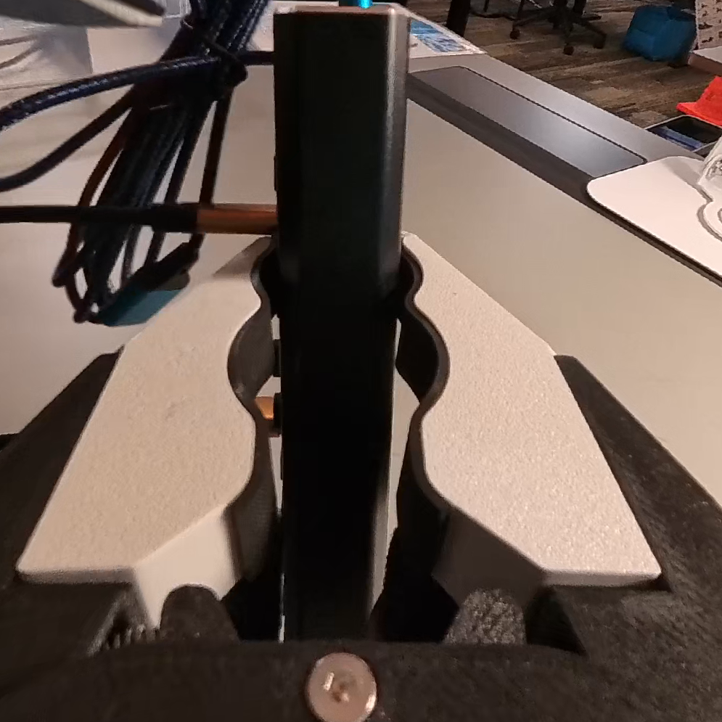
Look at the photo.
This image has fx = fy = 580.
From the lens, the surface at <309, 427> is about 0.121m away.
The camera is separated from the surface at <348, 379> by 0.118m.
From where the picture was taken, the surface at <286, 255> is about 0.111m away.
